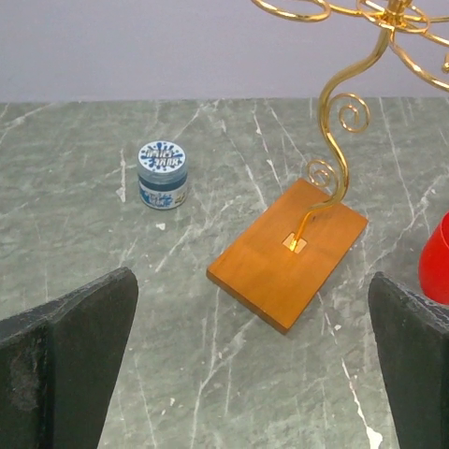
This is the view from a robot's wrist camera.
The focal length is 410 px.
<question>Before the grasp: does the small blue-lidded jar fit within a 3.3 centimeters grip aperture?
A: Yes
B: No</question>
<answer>B: No</answer>
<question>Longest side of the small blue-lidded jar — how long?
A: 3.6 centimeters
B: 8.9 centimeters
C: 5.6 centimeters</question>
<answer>B: 8.9 centimeters</answer>
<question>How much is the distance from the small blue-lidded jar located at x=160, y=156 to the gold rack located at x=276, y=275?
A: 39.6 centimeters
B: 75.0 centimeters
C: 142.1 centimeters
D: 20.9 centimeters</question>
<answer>D: 20.9 centimeters</answer>
